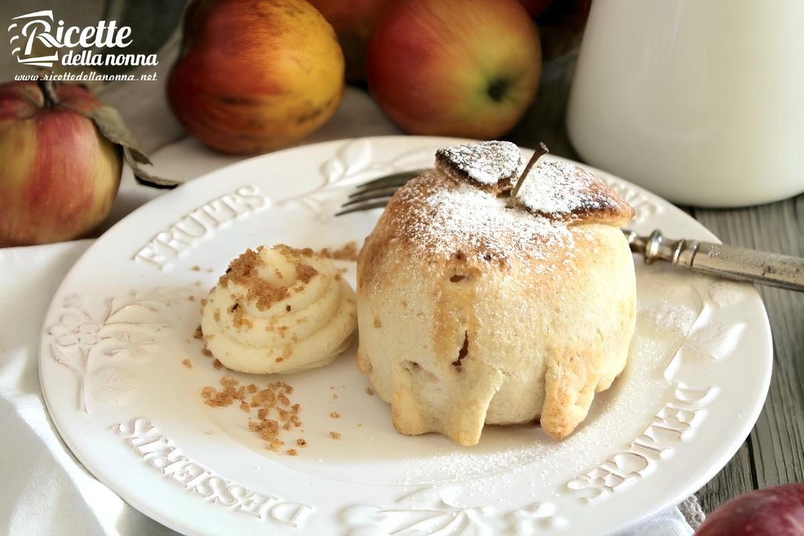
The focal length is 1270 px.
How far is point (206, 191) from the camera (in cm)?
48.8
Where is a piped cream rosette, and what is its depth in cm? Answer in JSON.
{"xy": [278, 313], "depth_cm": 42.2}
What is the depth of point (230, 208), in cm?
48.3
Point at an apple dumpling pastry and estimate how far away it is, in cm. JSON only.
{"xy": [494, 295], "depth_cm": 38.4}
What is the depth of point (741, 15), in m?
0.46
